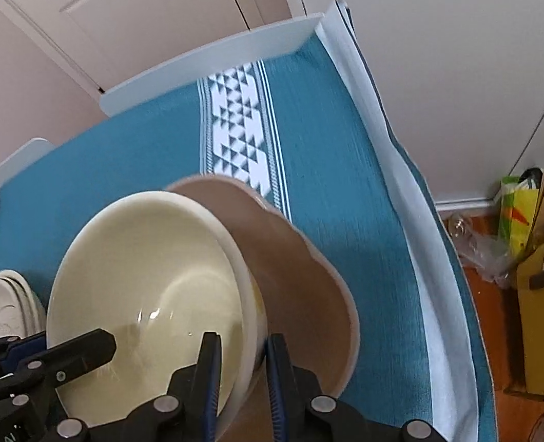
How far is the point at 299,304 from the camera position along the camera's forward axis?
138mm

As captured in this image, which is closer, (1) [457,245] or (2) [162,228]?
(2) [162,228]

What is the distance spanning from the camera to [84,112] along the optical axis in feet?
3.64

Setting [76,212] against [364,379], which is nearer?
[364,379]

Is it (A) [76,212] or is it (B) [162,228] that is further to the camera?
(A) [76,212]

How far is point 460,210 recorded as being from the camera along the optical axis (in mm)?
776

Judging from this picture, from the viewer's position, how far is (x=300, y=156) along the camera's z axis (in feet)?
0.71

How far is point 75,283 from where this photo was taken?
0.13 m

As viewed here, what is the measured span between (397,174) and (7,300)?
33.6 centimetres

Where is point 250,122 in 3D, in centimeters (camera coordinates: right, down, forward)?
(-1.6, -7.8, 24.1)

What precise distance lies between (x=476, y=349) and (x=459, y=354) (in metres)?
0.01

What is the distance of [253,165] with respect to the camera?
0.734 ft

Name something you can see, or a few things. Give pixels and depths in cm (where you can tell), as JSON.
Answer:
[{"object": "cream bowl", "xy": [158, 294], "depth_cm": 15.3}, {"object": "wavy-edged tan plate", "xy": [306, 282]}]

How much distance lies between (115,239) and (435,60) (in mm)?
507

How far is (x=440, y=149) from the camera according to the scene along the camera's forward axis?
23.75 inches

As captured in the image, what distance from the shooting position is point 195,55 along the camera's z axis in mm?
259

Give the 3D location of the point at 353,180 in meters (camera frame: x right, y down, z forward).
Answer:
(0.053, -0.027, 0.198)

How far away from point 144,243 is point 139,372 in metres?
0.07
